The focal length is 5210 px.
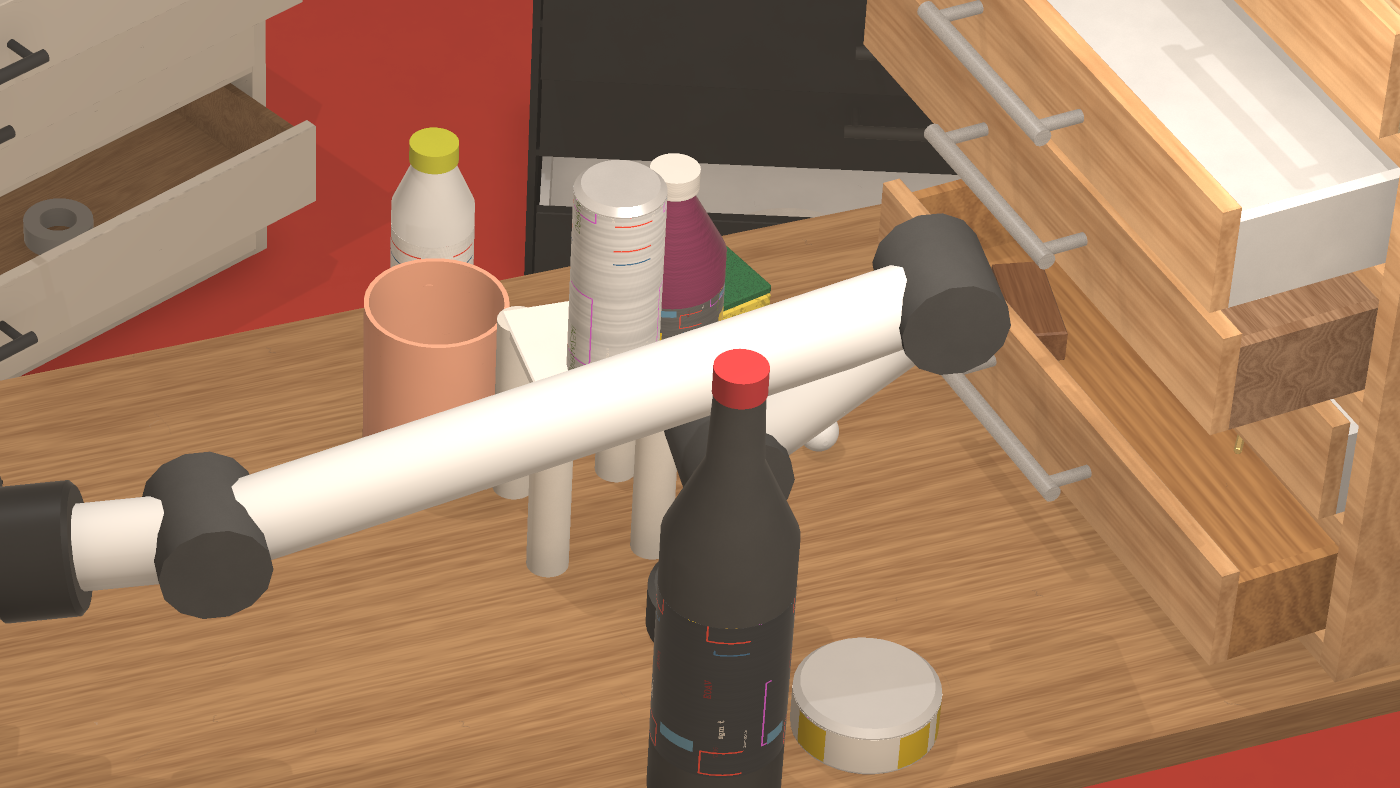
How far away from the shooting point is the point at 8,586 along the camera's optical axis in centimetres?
281.0

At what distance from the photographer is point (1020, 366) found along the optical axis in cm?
312.6

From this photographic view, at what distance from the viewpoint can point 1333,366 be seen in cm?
289.8

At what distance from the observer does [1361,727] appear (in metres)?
4.202

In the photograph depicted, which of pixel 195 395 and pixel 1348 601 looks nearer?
pixel 1348 601

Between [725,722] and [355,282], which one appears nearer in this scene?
[725,722]

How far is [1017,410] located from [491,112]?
1721 millimetres

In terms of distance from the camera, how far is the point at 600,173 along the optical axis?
9.629 feet

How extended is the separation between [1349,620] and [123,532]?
0.710 metres

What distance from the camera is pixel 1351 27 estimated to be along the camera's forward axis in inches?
110.07

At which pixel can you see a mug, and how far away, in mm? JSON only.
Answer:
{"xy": [428, 340], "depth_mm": 3150}

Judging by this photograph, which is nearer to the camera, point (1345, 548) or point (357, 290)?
point (1345, 548)

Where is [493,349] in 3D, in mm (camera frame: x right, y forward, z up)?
(-122, 3071, 26)

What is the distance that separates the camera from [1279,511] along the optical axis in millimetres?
3111

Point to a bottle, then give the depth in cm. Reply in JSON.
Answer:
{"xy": [725, 602], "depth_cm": 279.7}

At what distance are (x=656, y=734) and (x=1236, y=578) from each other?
13.75 inches

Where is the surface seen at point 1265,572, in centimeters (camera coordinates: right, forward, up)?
(32.4, 298.2, -10.2)

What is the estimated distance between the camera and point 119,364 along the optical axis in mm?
3199

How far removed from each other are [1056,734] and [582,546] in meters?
0.312
